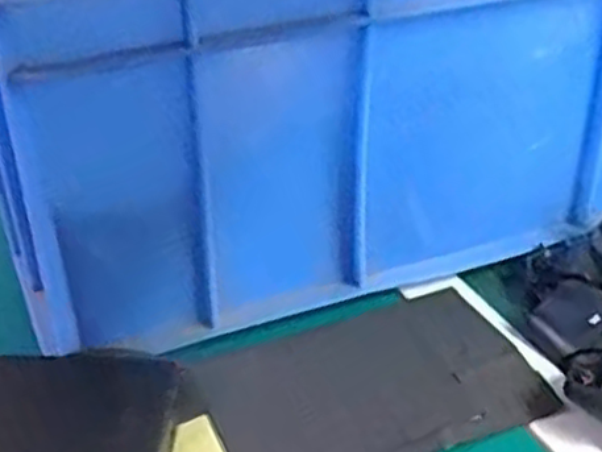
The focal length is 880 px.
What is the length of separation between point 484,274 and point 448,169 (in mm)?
75

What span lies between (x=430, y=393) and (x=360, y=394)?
0.112 ft

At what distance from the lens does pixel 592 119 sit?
1.691 ft

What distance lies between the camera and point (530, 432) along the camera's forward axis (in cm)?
40.9

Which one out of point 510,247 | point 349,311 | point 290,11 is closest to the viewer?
point 290,11

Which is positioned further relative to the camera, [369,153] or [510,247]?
[510,247]

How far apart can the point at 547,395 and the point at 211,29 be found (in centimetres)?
23.8

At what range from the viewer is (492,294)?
1.703 ft

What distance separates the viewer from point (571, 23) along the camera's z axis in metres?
0.47

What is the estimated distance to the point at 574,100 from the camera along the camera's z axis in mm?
504

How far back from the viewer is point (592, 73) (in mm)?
498

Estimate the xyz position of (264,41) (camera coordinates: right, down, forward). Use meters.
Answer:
(-0.017, -0.083, 0.400)

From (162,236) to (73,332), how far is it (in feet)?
0.29

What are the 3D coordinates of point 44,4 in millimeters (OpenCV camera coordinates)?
(-98, -84, 338)

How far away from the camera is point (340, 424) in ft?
1.35

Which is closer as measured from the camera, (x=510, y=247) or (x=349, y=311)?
(x=349, y=311)

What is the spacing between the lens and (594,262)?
507 millimetres

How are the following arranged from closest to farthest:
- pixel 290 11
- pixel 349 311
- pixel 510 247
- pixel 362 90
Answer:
pixel 290 11, pixel 362 90, pixel 349 311, pixel 510 247

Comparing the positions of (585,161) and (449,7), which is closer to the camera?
(449,7)

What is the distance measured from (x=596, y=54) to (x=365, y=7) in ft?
0.52

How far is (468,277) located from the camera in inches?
20.64

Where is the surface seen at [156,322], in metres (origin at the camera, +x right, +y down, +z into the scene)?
(-0.080, 0.054, 0.487)
